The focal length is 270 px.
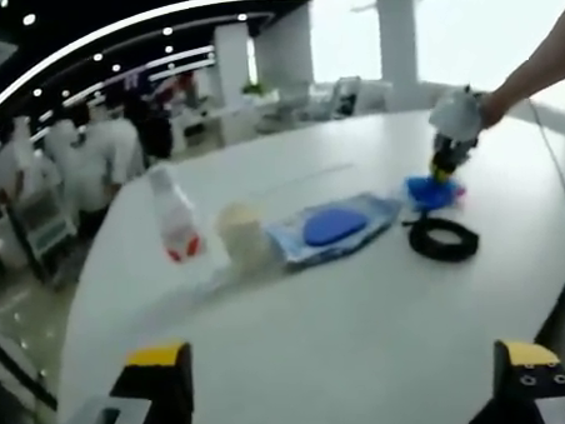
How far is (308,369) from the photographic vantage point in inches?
8.66

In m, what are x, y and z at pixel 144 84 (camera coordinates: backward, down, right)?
(-2.602, -1.515, -1.724)

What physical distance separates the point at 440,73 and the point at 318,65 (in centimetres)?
240.3

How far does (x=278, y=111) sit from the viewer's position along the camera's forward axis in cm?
308.4

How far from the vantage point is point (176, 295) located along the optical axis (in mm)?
349

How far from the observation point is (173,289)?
364mm

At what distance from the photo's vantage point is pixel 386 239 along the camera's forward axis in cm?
37.3

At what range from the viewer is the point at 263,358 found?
0.792 feet

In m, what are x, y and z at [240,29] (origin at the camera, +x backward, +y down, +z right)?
(-4.727, -3.923, -1.125)

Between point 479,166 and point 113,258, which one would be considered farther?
point 479,166

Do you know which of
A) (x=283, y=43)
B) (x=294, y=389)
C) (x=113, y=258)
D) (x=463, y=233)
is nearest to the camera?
(x=294, y=389)

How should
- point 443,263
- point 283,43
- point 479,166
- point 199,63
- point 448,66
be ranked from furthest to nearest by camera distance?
point 199,63 → point 283,43 → point 448,66 → point 479,166 → point 443,263

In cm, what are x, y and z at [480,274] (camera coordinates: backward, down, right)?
(-26.3, 7.8, 25.0)

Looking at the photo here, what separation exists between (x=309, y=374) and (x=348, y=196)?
336mm

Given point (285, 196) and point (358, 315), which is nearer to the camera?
point (358, 315)

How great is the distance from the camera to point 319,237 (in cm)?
38.9

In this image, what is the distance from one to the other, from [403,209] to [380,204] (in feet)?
0.156

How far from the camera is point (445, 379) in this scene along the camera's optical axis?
168mm

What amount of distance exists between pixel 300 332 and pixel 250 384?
0.080 m

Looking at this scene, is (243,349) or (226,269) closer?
(243,349)

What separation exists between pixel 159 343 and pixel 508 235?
53.3 centimetres

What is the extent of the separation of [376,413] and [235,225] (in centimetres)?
25.5

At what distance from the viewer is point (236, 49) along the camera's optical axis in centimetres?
487.3
